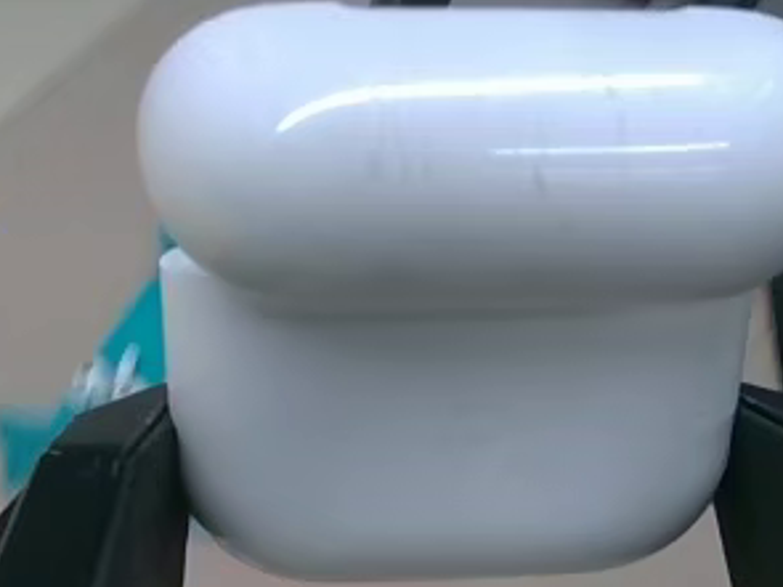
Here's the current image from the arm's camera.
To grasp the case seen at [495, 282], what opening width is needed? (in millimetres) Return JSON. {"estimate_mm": 47}
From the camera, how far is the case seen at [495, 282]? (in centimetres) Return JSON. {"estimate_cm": 7.4}
